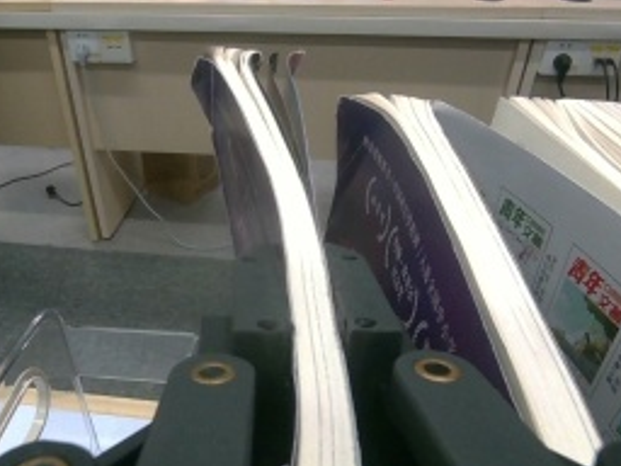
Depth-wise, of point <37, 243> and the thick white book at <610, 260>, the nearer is the thick white book at <610, 260>.
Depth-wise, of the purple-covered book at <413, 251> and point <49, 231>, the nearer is the purple-covered book at <413, 251>.
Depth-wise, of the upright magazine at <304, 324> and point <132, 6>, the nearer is the upright magazine at <304, 324>.
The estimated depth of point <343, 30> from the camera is 129 cm.
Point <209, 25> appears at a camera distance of 129 cm.
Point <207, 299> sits 147 cm from the camera.
